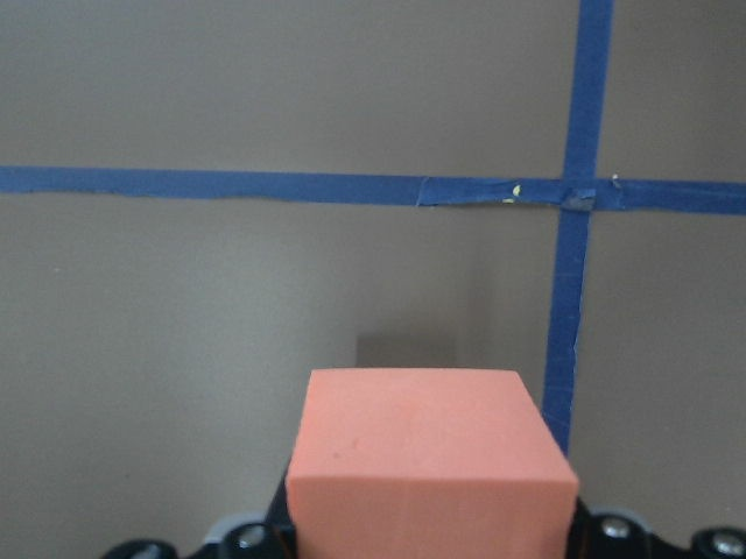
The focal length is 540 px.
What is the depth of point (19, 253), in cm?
20.4
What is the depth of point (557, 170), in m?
0.174
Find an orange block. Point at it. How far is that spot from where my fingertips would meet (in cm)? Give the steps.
Where the fingertips would meet: pixel (415, 475), depth ≈ 16.0 cm
Orange block: pixel (417, 462), depth ≈ 11.4 cm
Ahead = object depth - fingertip depth = 11.4 - 16.0 = -4.6 cm
Right of the fingertips ≈ -0.3 cm
Down from the fingertips ≈ -2.0 cm
Total distance = √(ahead² + right² + down²) = √((-4.6)² + (-0.3)² + (-2.0)²) = 5.0 cm
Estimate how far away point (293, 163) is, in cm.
18.6
